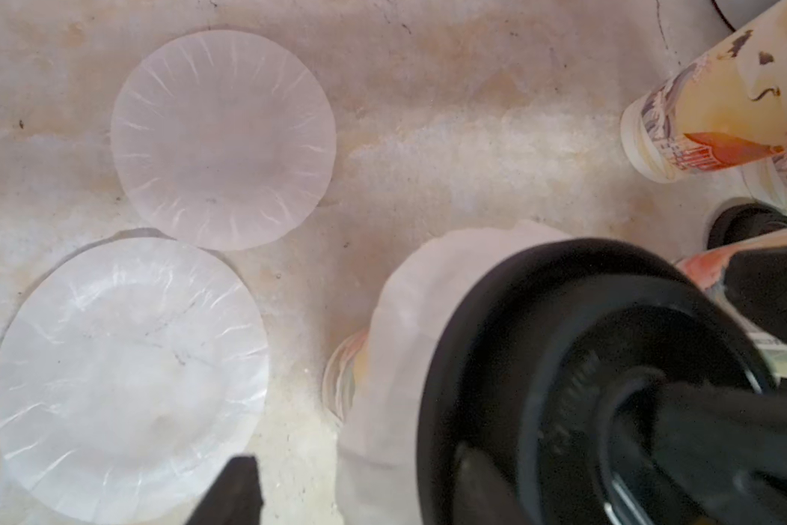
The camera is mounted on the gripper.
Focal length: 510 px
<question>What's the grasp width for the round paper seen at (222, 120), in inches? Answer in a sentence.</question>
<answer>The estimated width of the round paper seen at (222, 120) is 4.6 inches.</answer>
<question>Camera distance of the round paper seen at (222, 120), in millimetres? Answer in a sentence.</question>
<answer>From where the picture was taken, the round paper seen at (222, 120) is about 279 millimetres away.</answer>
